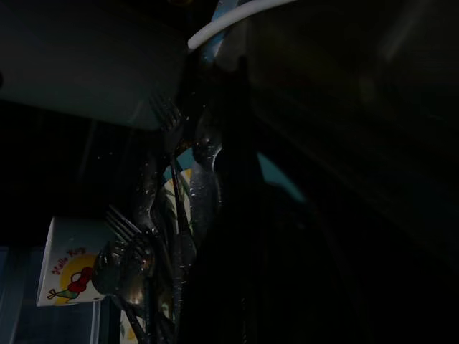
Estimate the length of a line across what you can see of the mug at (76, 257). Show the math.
Real span ≈ 8.0 cm
Edges: (69, 304), (83, 219)
Span in pixels = √((83 - 69)² + (304 - 219)²) = 86 px
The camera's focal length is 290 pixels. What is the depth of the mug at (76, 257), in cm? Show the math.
Depth = focal length · real span / span in pixels = 290 · 8.0 / 86 = 27.0 cm
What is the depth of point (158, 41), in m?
0.274
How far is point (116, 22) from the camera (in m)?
0.253
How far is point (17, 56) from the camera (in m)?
0.218
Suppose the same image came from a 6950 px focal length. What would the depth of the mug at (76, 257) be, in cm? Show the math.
Depth = focal length · real span / span in pixels = 6950 · 8.0 / 86 = 646.5 cm
